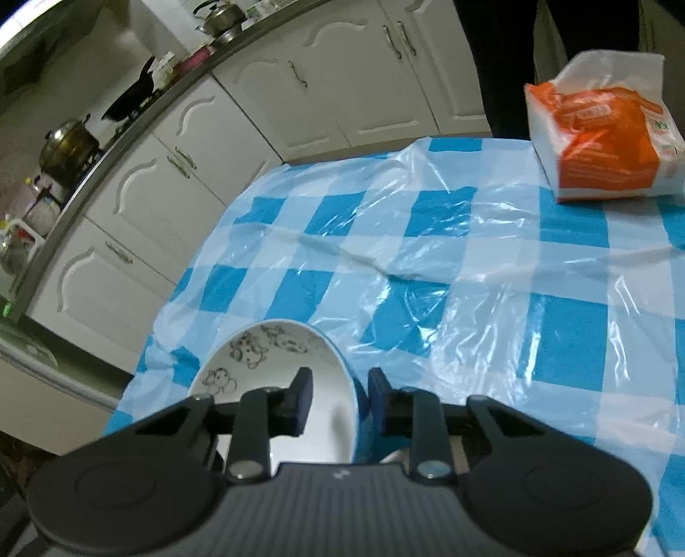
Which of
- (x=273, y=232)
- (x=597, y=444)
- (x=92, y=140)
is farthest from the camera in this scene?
(x=92, y=140)

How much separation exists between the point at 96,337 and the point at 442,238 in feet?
3.499

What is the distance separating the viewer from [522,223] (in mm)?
191

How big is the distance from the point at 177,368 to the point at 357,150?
3.690 ft

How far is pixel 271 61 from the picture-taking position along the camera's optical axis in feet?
2.851

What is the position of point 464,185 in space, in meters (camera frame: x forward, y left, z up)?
(0.230, -0.097, 0.092)

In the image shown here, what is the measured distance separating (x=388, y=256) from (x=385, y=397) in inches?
5.74

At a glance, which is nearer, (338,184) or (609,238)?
(609,238)

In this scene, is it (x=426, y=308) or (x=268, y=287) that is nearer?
(x=426, y=308)

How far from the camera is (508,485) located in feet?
0.155

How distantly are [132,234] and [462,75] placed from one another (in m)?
1.134

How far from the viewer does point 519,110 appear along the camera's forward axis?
486mm

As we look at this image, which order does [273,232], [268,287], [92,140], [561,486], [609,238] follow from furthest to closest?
[92,140]
[273,232]
[268,287]
[609,238]
[561,486]

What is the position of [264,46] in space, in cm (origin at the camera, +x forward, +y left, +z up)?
(81.3, 26.7, 86.9)

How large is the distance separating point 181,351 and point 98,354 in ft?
2.826

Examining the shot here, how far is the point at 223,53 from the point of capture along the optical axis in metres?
0.871

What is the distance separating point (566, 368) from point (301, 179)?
1.016 feet

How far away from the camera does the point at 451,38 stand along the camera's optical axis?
60.8 cm

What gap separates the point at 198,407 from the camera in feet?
0.256

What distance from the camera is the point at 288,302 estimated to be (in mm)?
249

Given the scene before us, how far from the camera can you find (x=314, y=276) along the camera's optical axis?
252mm

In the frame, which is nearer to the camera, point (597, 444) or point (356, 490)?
point (356, 490)

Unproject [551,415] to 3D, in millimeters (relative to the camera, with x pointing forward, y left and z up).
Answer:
(130, -107, -58)
